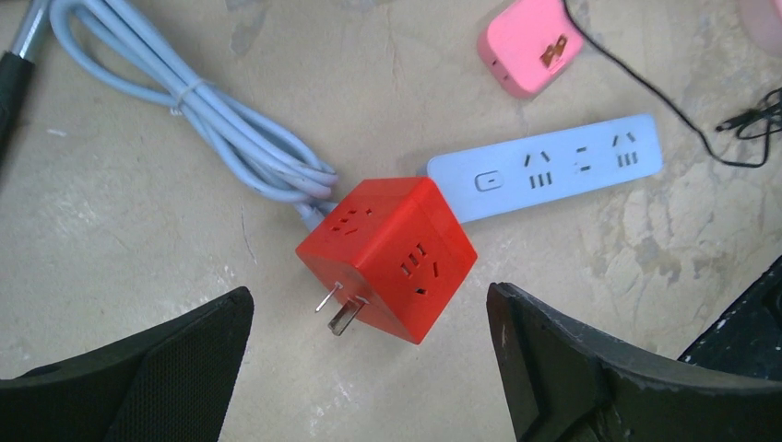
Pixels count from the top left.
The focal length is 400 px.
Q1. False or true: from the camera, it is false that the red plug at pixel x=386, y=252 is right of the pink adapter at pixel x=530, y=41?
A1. true

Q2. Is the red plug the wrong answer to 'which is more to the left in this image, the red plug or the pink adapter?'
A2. no

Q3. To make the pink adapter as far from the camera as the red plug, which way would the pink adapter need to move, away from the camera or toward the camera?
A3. toward the camera

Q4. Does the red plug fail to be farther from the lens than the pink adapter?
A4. yes

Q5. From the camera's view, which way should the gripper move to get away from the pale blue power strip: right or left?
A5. left

